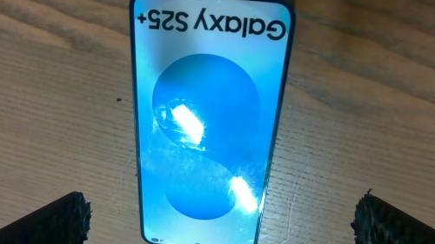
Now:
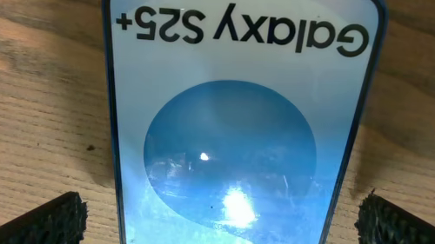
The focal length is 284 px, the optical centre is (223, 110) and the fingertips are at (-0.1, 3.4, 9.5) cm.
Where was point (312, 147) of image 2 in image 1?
[257, 98]
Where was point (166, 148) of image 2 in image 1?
[166, 97]
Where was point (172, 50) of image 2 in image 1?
[169, 35]
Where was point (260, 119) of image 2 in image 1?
[223, 79]
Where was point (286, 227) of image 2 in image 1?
[244, 155]
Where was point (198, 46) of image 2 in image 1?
[185, 33]
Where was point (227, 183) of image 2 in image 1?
[205, 123]
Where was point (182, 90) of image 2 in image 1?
[174, 60]
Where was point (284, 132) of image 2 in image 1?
[238, 87]
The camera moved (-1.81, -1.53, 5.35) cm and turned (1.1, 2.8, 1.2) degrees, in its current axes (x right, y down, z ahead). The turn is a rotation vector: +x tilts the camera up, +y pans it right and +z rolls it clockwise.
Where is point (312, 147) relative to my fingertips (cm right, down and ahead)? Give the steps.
In image 1: (257, 98)
Lens distortion: small
Without the rotation = (257, 98) rotated by (-1.1, -2.8, -1.2) degrees = (243, 103)
Shift in x = 243 - 312 = -69 px
Pixels from centre = 243 - 223 = 20 px
Depth = (focal length · move right - pixels from centre · move ahead) / shift = (284 · (-1.81) - 20 · 5.35) / (-69) = (-514.04 - 107) / (-69) = -621.04 / (-69) = 9.0 cm
Right of the camera = (x - centre x) · depth / focal length = (312 - 223) · 9.0 / 284 = 2.8 cm
Down from the camera = (y - centre y) · depth / focal length = (147 - 110) · 9.0 / 284 = 1.2 cm
From the fingertips = (right, down, depth) - fingertips = (2.8, 1.2, 9.0) - (-0.1, 3.4, 9.5) = (2.9, -2.2, -0.5) cm
Between the fingers? no
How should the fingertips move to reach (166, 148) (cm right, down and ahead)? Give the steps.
In image 1: (166, 97)
Lens distortion: small
Without the rotation = (166, 97) rotated by (-1.1, -2.8, -1.2) degrees = (151, 104)
Shift in y = 104 - 148 = -44 px
Pixels from centre = 104 - 110 = -6 px
Depth = (focal length · move down - pixels from centre · move ahead) / shift = (284 · (-1.53) - (-6) · 5.35) / (-44) = (-434.52 - (-32.1)) / (-44) = -402.42 / (-44) = 9.1 cm
Right of the camera = (x - centre x) · depth / focal length = (166 - 223) · 9.1 / 284 = -1.8 cm
Down from the camera = (y - centre y) · depth / focal length = (148 - 110) · 9.1 / 284 = 1.2 cm
From the fingertips = (right, down, depth) - fingertips = (-1.8, 1.2, 9.1) - (-0.1, 3.4, 9.5) = (-1.7, -2.2, -0.4) cm
Between the fingers? no
